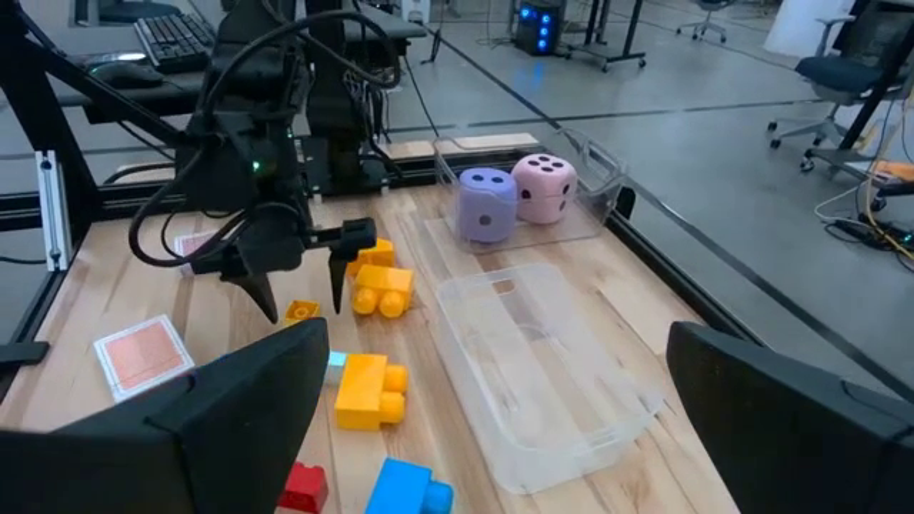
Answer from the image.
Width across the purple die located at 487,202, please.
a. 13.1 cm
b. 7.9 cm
b.
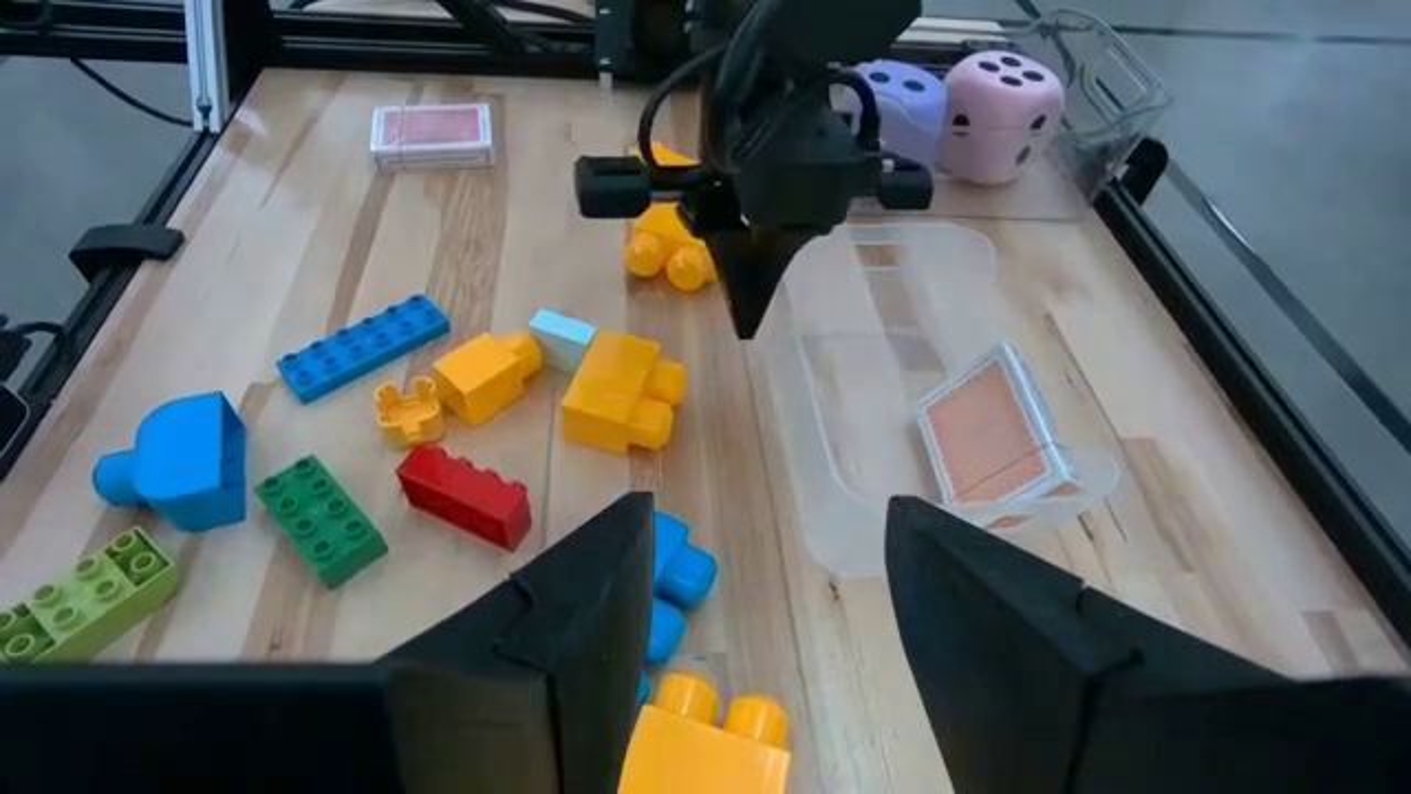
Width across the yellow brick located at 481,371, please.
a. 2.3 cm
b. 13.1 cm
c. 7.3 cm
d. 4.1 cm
d.
